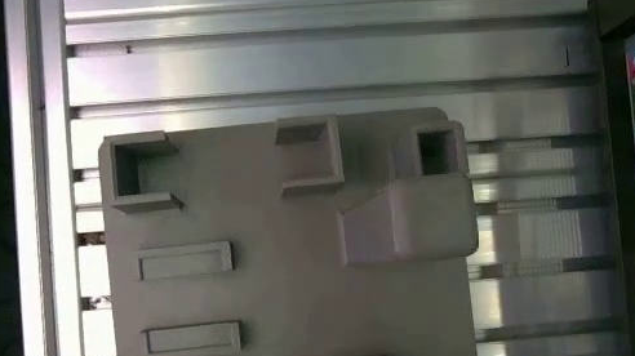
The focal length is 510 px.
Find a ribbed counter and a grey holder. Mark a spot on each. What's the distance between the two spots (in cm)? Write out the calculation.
Ribbed counter: at (325, 36), depth ≈ 32.6 cm
Grey holder: at (274, 294), depth ≈ 30.9 cm
Gap across the image ≈ 16.6 cm
Depth gap = 32.6 − 30.9 = 1.7 cm
Total distance = √(gap across the image² + depth gap²) = √(16.6² + 1.7²) = 16.7 cm
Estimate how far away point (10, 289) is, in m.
1.131
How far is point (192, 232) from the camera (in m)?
0.310
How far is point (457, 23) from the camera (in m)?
0.327
